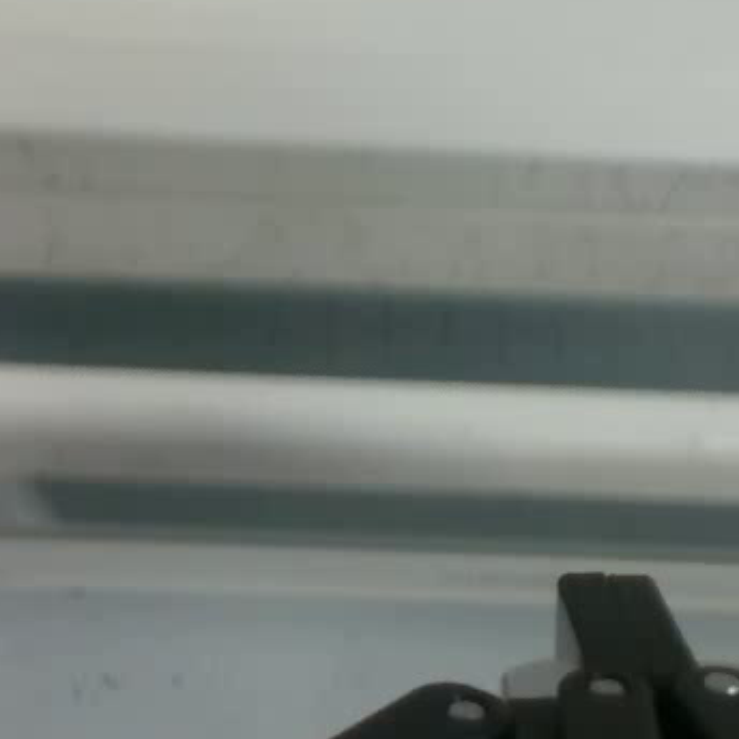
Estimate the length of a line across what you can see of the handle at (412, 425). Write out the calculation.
Physical span: about 2.1 cm
Endpoints: (409, 490), (414, 383)
Span in the image = sqrt((414 - 409)^2 + (490 - 383)^2) = 107 px
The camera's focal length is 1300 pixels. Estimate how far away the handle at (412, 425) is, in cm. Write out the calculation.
Distance from the camera = focal length * physical span / span in the image = 1300 * 2.1 / 107 = 25.5 cm
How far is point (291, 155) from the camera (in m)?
0.258
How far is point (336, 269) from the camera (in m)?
0.285
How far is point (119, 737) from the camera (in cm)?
50.7
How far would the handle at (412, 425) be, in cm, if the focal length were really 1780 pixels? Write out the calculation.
Distance from the camera = focal length * physical span / span in the image = 1780 * 2.1 / 107 = 34.9 cm
